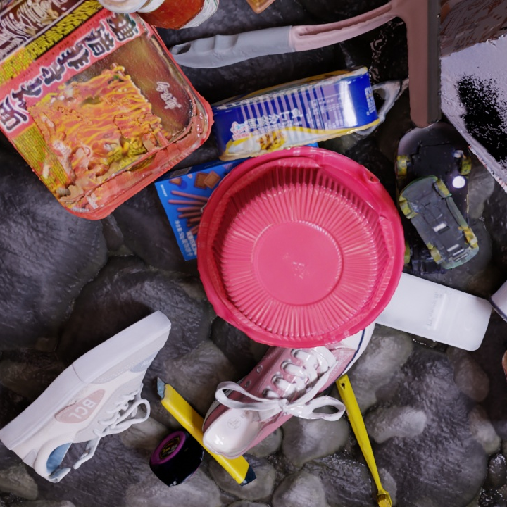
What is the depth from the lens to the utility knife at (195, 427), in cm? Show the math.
Opposite edges: (156, 382), (253, 480)
Actual size parallel to the image plane ≈ 15.4 cm
Apparent size = √((253 - 156)² + (480 - 382)²) = 138 px
Focal length ≈ 650 px
Depth = focal length · actual size / apparent size = 650 · 15.4 / 138 = 72.5 cm
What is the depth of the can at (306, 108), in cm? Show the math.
Opposite edges: (214, 134), (373, 94)
Actual size parallel to the image plane ≈ 14.3 cm
Apparent size = √((373 - 214)² + (134 - 94)²) = 164 px
Depth = focal length · actual size / apparent size = 650 · 14.3 / 164 = 56.7 cm
